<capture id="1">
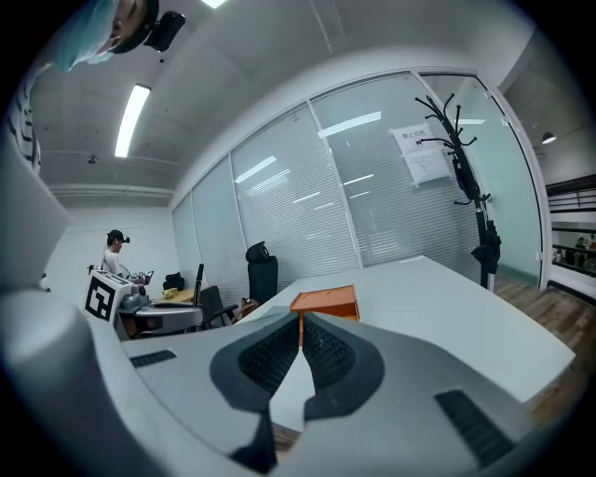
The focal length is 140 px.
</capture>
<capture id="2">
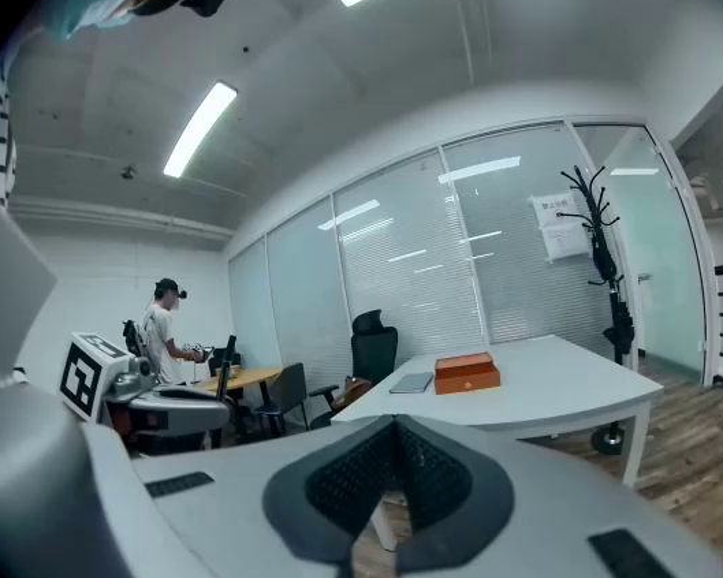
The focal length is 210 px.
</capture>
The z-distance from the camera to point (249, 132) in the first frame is 1.35 m.
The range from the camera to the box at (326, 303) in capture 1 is 0.48 m.
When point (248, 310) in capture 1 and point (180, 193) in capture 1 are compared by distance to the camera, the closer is point (248, 310) in capture 1.
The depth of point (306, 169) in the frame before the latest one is 1.13 m.
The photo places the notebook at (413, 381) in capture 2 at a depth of 0.84 m.
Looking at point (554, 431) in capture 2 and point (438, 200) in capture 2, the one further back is point (438, 200) in capture 2.
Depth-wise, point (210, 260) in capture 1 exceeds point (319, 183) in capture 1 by 0.73 m.
